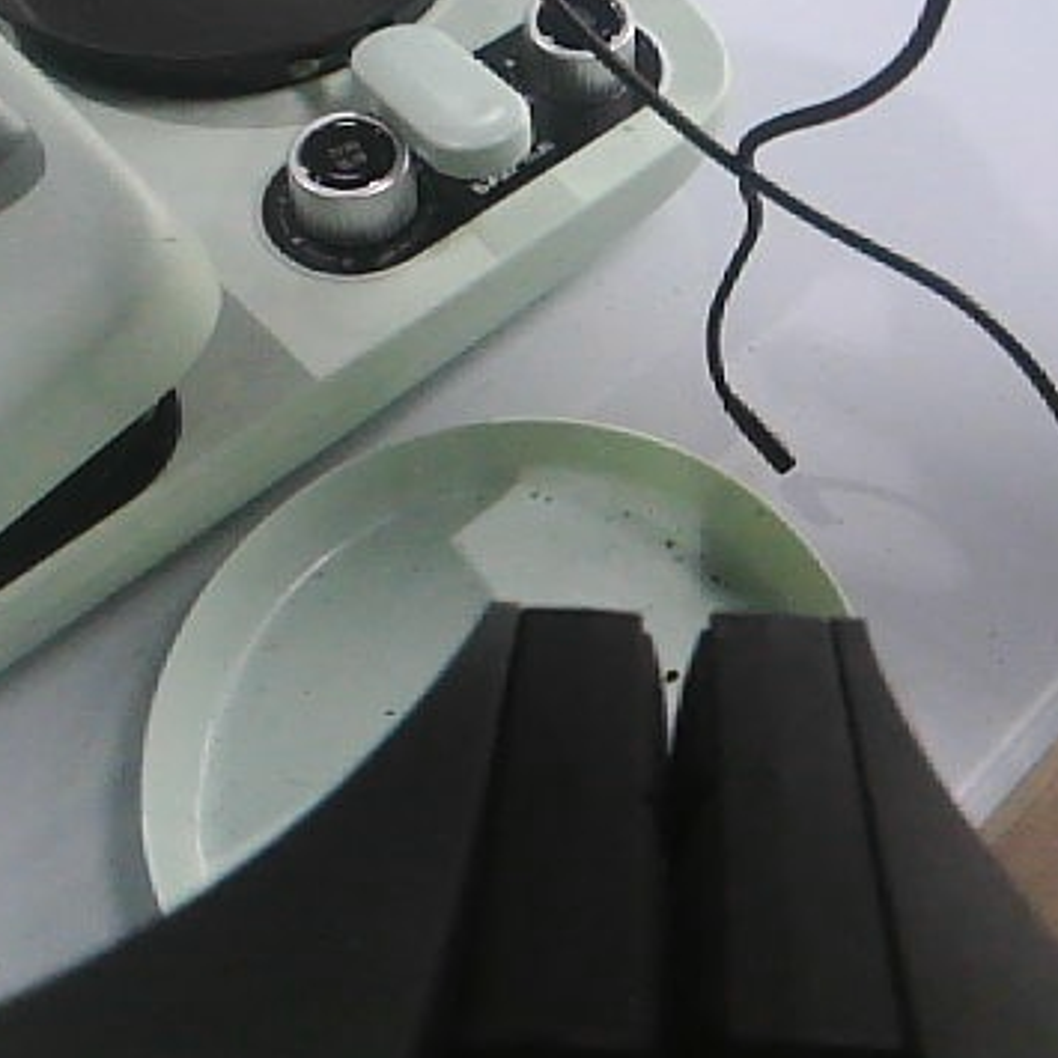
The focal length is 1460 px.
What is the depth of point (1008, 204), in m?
0.509
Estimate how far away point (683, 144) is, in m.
0.442
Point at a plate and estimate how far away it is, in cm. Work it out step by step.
Pixel: (335, 615)
Edge pixels: (148, 733), (727, 480)
Size in pixels = sqrt((727 - 148)**2 + (733 - 480)**2) = 632 px
True size ~ 16.6 cm
Depth = focal length * true size / size in pixels = 1460 * 16.6 / 632 = 38.3 cm
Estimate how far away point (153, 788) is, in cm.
35.7
